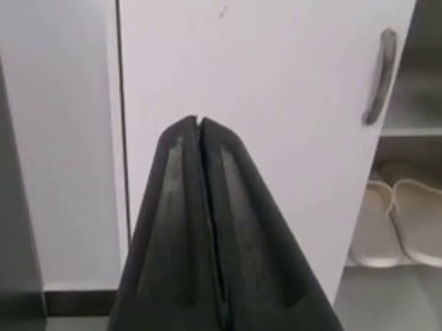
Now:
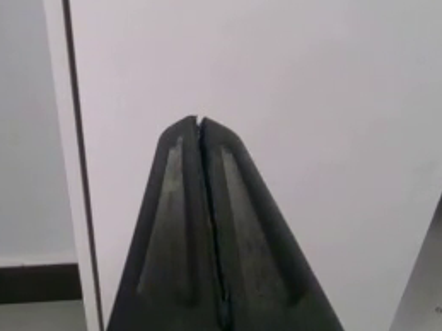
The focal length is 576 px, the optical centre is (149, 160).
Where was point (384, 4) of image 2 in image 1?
[299, 184]
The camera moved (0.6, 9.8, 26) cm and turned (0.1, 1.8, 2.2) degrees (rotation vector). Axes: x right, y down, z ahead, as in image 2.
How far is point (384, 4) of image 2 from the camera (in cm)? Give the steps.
Same point in image 1: (299, 184)
Lens distortion: small
Without the rotation = (299, 184) rotated by (-0.1, -1.8, -2.2) degrees = (281, 179)
Shift in y = 179 - 4 = 175 px
Pixels from centre = 179 - 160 = 19 px
Depth = (focal length × move down - pixels from centre × move ahead) / shift = (576 × 9.8 - 19 × 26) / 175 = (5644.8 - 494) / 175 = 5150.8 / 175 = 29.4 cm
